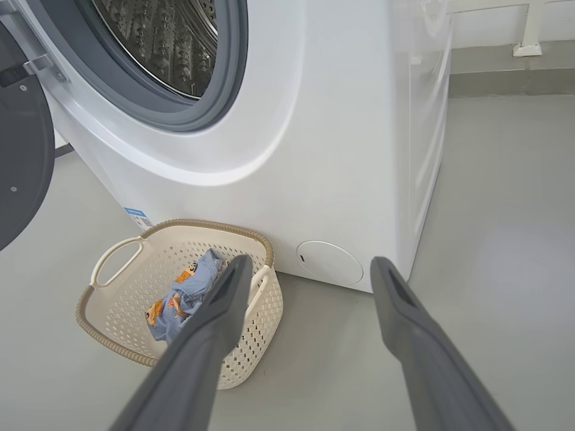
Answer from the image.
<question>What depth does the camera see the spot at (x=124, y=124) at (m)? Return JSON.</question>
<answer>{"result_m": 0.462}</answer>
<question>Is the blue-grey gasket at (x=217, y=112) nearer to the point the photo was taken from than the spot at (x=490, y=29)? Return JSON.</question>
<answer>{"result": true}</answer>
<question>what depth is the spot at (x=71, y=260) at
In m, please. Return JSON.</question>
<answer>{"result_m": 0.792}</answer>
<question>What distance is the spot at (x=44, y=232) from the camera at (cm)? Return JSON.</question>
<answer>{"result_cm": 94.2}</answer>
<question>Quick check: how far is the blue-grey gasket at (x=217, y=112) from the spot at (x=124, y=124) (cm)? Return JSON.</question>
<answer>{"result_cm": 19.4}</answer>
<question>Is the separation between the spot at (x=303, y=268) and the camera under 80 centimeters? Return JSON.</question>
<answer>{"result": true}</answer>
